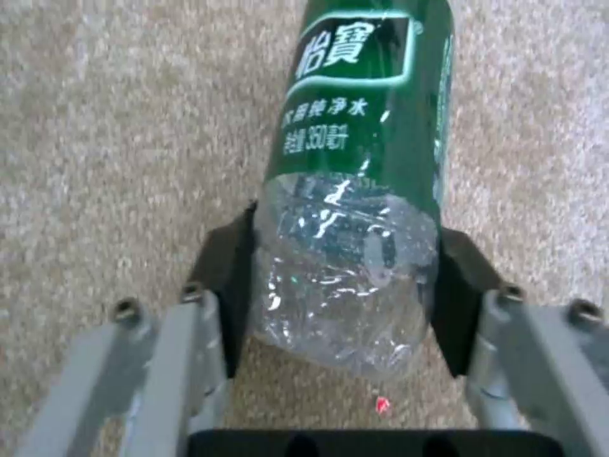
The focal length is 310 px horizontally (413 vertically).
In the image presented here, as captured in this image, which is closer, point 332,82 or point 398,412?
point 332,82

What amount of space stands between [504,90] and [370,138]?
0.464 ft

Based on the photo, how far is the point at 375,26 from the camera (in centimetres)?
9.6

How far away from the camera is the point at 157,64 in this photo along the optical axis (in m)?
0.135

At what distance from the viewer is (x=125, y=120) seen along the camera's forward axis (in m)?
0.130

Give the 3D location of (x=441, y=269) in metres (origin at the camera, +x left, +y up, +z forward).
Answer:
(-0.043, -0.009, 0.098)

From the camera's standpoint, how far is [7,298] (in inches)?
4.46

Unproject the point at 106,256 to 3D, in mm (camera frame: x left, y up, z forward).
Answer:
(79, -8, 122)

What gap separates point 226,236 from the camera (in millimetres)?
100

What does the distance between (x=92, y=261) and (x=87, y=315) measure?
0.051ft

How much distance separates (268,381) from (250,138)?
0.267 feet

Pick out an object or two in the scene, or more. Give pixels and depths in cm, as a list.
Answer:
- bottle (354, 209): 8.7 cm

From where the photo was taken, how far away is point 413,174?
91mm

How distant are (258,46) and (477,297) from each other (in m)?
0.123

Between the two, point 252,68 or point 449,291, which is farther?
point 252,68

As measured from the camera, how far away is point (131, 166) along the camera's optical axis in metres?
0.128

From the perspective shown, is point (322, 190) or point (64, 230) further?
point (64, 230)

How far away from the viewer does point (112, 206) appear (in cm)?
12.5
